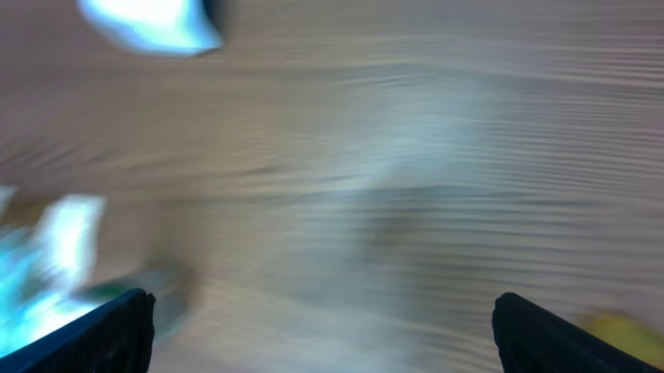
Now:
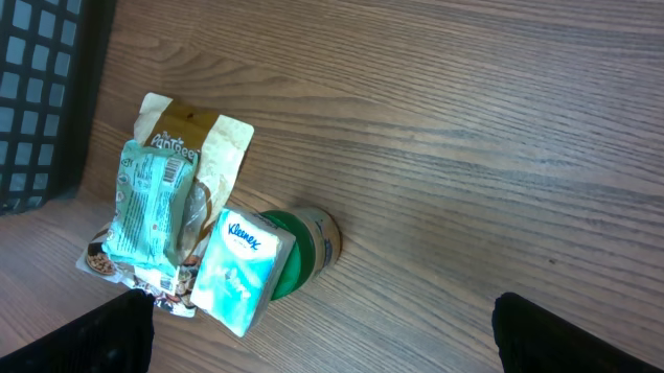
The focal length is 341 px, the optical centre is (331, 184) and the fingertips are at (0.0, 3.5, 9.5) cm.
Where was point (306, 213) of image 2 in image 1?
[147, 278]
